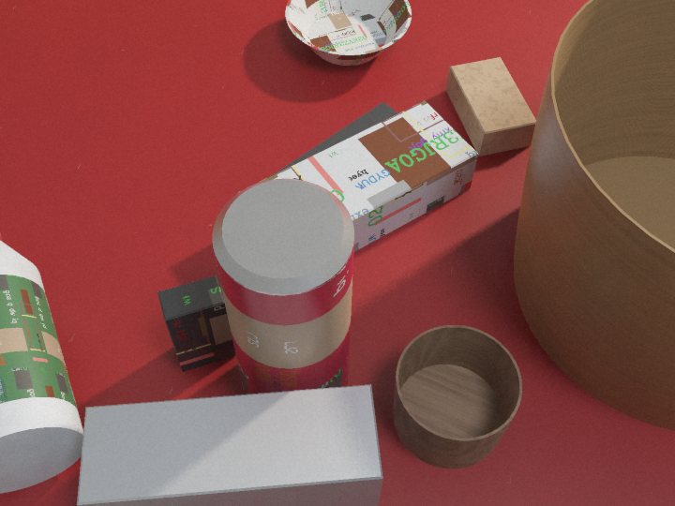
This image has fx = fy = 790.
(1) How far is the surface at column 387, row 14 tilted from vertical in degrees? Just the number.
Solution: 35
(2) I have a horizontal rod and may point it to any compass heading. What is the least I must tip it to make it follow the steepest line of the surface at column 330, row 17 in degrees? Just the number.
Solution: 1
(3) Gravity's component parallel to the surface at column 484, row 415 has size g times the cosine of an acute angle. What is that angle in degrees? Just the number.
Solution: 90
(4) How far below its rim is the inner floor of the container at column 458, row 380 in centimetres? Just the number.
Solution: 3.7
